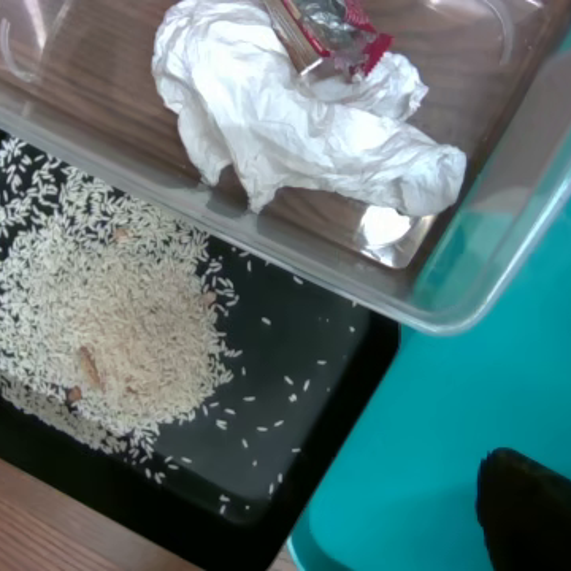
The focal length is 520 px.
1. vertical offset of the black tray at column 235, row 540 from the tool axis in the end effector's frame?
down: 211 millimeters
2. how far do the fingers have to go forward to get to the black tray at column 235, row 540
148 millimeters
